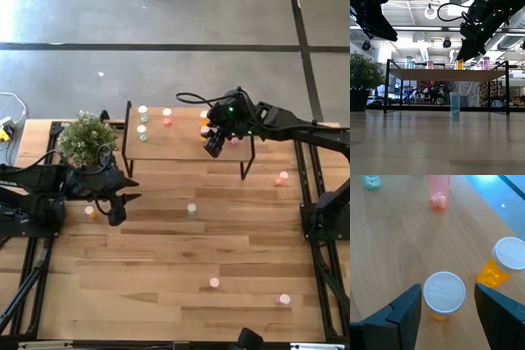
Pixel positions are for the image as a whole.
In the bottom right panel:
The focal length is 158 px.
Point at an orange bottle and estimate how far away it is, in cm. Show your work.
Position in the image: (444, 294)
Edges: (434, 273), (454, 312)
Span in the image = sqrt((454 - 434)^2 + (312 - 273)^2) = 44 px
Real span: about 2.6 cm
Depth = focal length * real span / span in the image = 158 * 2.6 / 44 = 9.3 cm
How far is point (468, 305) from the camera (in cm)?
15.4
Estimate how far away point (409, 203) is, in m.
0.211
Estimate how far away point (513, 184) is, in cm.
168.3
